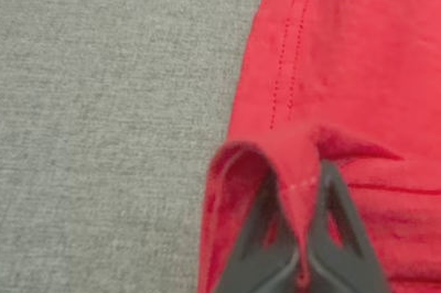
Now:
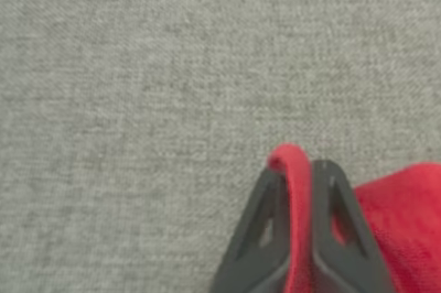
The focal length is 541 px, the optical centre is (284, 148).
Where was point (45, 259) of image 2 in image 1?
[88, 121]
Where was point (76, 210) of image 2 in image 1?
[108, 100]
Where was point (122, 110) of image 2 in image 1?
[139, 55]
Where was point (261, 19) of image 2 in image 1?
[230, 16]
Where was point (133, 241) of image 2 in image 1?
[140, 117]
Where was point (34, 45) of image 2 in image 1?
[87, 18]
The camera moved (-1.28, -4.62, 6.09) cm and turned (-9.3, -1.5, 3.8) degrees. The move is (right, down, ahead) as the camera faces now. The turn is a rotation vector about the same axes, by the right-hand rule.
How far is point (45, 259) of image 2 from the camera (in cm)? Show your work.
Match in image 1: (88, 121)
Lens distortion: small
Corrected for the turn = (88, 121) rotated by (9.3, 1.5, -3.8) degrees = (96, 45)
Shift in y = 45 − 259 = -214 px
Pixels from centre = 45 − 148 = -103 px
Depth = (focal length × move down − pixels from centre × move ahead) / shift = (541 × (-4.62) − (-103) × 6.09) / (-214) = (-2499.42 − (-627.27)) / (-214) = -1872.15 / (-214) = 8.7 cm
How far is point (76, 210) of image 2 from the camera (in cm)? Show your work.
Match in image 1: (108, 100)
Lens distortion: small
Corrected for the turn = (108, 100) rotated by (9.3, 1.5, -3.8) degrees = (113, 22)
Shift in y = 22 − 210 = -188 px
Pixels from centre = 22 − 148 = -126 px
Depth = (focal length × move down − pixels from centre × move ahead) / shift = (541 × (-4.62) − (-126) × 6.09) / (-188) = (-2499.42 − (-767.34)) / (-188) = -1732.08 / (-188) = 9.2 cm
